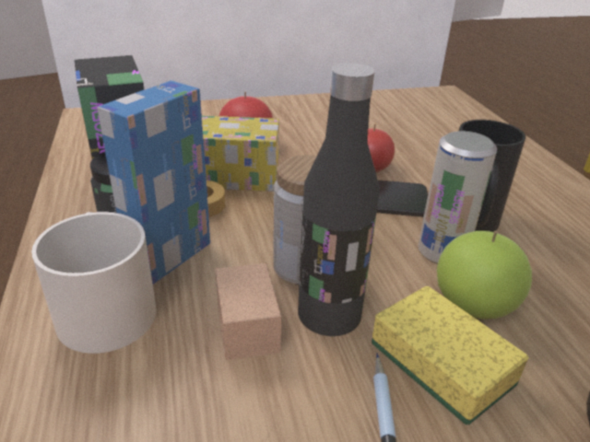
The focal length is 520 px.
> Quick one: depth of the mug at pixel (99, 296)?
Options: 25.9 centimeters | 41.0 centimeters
41.0 centimeters
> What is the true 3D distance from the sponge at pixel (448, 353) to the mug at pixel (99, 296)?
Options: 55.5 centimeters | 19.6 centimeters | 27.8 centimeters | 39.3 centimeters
27.8 centimeters
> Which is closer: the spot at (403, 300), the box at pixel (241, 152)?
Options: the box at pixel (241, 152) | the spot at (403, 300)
the spot at (403, 300)
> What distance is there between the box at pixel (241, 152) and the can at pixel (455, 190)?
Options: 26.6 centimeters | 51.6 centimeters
26.6 centimeters
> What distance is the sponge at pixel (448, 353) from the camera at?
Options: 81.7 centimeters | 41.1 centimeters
41.1 centimeters
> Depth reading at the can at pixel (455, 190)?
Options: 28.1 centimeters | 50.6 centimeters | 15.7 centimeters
50.6 centimeters
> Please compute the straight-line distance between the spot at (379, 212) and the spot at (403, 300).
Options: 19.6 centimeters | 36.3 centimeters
19.6 centimeters
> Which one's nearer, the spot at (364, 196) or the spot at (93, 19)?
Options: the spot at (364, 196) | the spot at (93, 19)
the spot at (364, 196)
